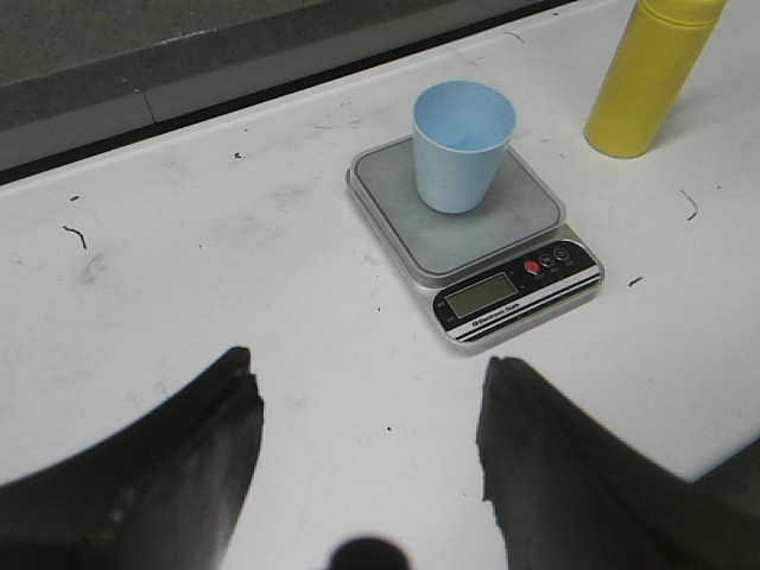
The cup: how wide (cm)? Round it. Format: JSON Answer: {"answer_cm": 7}
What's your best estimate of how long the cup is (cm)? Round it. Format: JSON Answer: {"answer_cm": 10}
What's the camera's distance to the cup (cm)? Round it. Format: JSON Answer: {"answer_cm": 46}
